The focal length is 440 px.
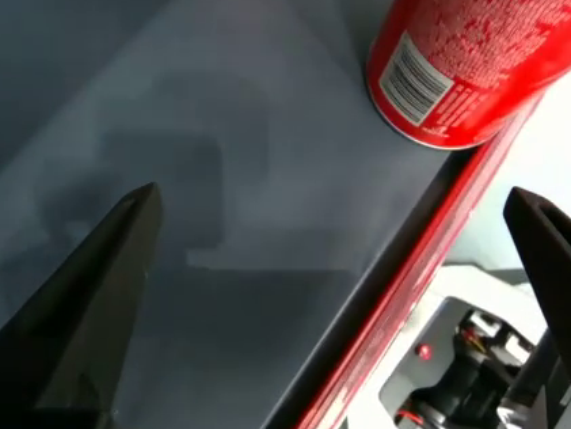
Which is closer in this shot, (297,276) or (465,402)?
(297,276)

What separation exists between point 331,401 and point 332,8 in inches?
6.70

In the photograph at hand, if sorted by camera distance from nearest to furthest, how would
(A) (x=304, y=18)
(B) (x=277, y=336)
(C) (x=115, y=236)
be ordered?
1. (C) (x=115, y=236)
2. (B) (x=277, y=336)
3. (A) (x=304, y=18)

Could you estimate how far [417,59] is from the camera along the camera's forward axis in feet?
0.488

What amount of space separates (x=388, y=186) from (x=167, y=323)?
0.103m

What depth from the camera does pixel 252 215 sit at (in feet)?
0.587

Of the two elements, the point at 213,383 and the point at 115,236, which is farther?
the point at 213,383

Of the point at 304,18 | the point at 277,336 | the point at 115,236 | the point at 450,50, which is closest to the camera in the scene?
the point at 115,236

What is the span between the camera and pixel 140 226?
0.111 metres

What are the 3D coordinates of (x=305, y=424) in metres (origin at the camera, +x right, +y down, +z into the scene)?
(0.007, 0.076, 0.161)

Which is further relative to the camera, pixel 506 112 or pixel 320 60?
pixel 320 60

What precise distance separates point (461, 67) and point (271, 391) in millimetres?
128

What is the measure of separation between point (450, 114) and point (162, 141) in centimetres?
11.4

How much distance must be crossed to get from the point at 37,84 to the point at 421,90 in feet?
0.504

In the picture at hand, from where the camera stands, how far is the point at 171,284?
170 millimetres

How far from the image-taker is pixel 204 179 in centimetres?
18.1

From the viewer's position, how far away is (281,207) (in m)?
0.181

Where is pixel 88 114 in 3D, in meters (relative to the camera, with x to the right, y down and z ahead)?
(-0.080, -0.041, 0.185)

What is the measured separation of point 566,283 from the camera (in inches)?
3.84

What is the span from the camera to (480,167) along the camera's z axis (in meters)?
0.193

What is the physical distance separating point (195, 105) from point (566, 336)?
155 mm

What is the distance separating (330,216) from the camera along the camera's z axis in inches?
7.12

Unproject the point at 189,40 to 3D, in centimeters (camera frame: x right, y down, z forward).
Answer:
(-4.2, -7.6, 19.7)
